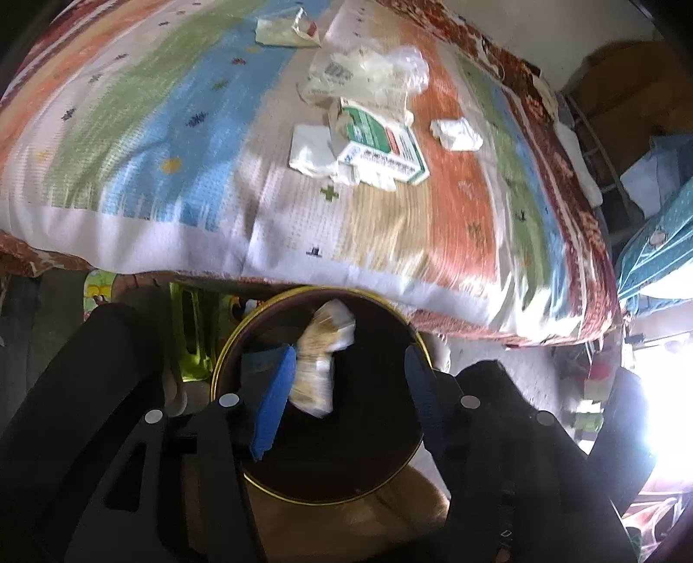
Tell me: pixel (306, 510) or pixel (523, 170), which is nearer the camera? Pixel (306, 510).
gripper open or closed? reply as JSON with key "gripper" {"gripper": "open"}
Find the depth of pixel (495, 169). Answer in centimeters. 38.4 cm.
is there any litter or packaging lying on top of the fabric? Yes, there is.
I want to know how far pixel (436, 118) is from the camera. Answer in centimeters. 34.4 cm.
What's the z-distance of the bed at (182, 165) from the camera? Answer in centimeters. 17.1 cm.
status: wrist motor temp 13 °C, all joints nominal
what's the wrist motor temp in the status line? The wrist motor temp is 13 °C.
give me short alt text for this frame A gripper hovers over a dark round container with a gold rim, beside a bed with a colorful striped cover.
